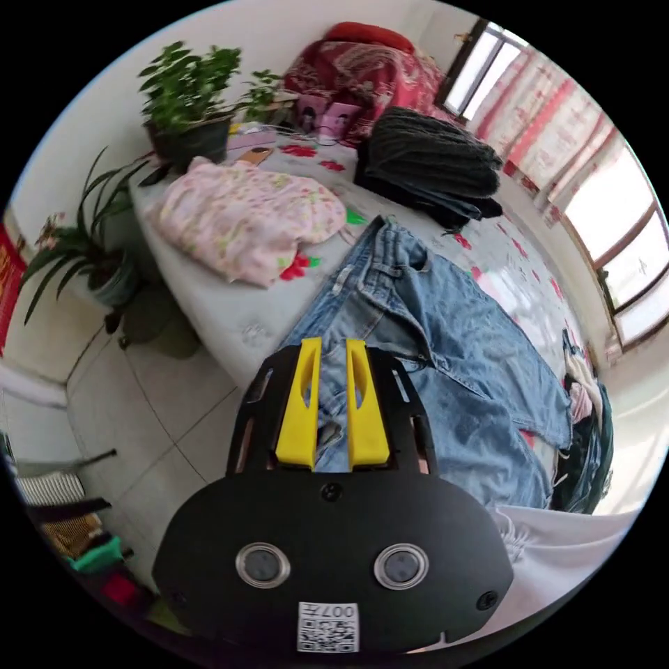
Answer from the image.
As seen in the photo, which lies farther from the camera: pixel <473, 458> or pixel <419, 252>? -> pixel <419, 252>
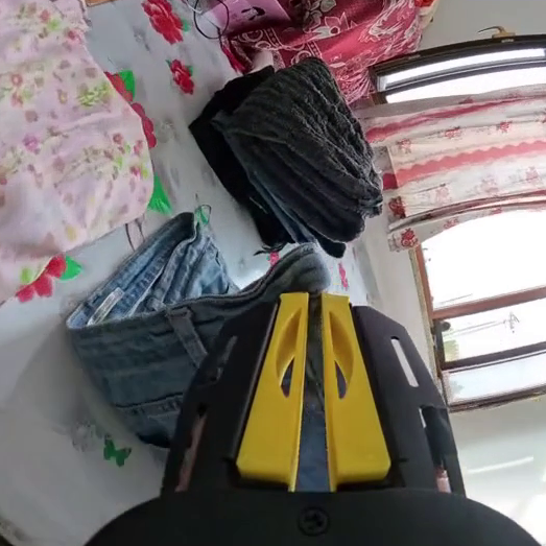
As seen in the photo, which lies farther from the camera: pixel <519, 508> or pixel <288, 227>? -> pixel <519, 508>
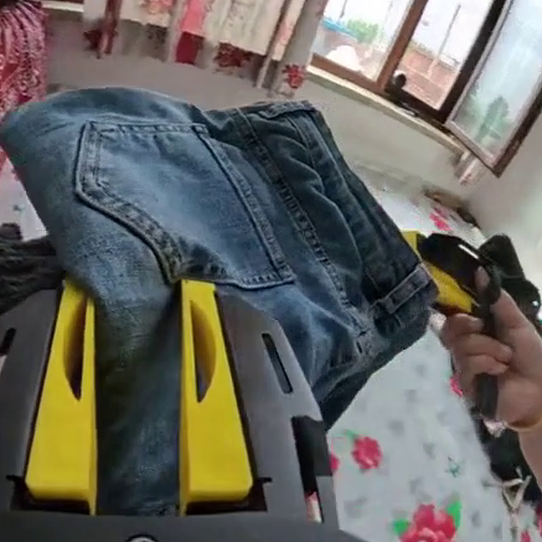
As seen in the photo, which lies farther from the camera: pixel <119, 50> or pixel <186, 73>? -> pixel <186, 73>
